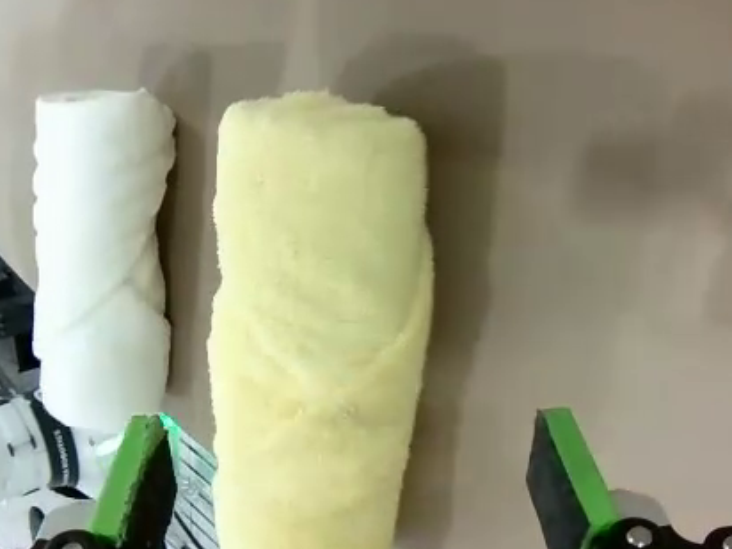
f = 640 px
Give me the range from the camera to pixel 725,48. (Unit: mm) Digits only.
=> 162
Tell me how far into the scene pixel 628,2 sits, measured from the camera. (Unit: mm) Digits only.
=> 180
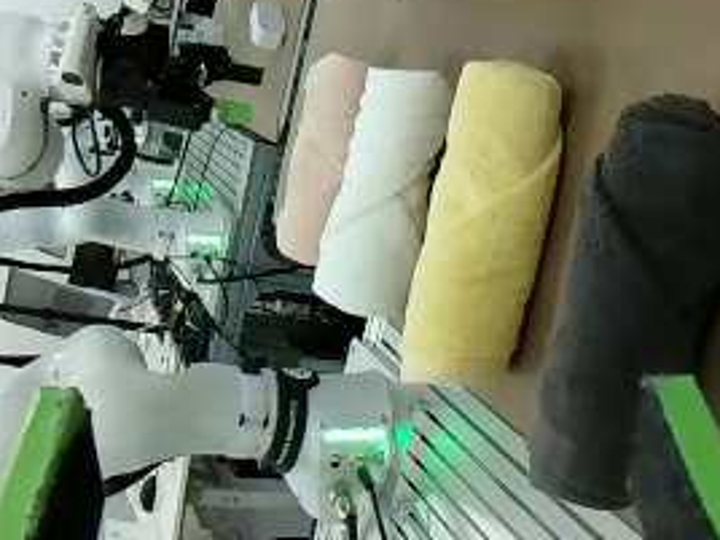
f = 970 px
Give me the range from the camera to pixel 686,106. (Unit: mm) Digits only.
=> 467
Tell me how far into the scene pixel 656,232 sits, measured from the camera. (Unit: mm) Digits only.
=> 454
